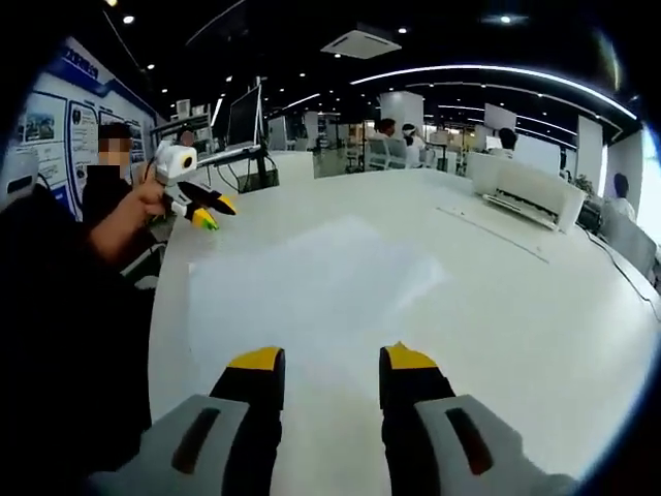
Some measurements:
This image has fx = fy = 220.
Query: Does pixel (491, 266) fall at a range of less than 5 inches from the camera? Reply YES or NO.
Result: NO
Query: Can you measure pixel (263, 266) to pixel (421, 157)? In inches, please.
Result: 131.7 inches
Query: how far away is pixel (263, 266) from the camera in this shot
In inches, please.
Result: 11.2 inches
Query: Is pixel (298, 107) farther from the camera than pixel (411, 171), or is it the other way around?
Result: pixel (298, 107)
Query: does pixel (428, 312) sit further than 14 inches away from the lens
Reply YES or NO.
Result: NO
